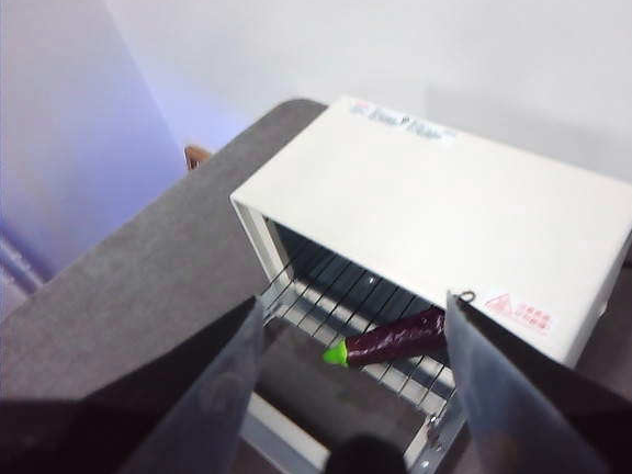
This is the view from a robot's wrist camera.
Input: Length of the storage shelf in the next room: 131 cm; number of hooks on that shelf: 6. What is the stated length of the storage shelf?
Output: The storage shelf is stated to be 131 cm long.
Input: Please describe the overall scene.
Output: A white toaster oven stands on a dark grey surface near a pale wall, with its door open. A dark purple eggplant with a green tip lies at the wire rack. Two blurred gripper fingers extend into view from the bottom of the image.
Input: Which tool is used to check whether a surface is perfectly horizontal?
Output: A spirit level.
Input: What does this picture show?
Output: The picture shows a gripper in front of an open white toaster oven with a purple eggplant at its wire rack.
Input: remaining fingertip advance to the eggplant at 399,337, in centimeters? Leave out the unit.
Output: 29.0
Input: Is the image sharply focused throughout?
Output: No, the image is somewhat soft, and the gripper in the foreground is blurred.
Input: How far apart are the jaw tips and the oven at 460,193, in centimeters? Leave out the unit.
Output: 36.1
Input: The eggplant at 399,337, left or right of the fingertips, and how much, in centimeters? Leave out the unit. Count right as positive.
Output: +4.1
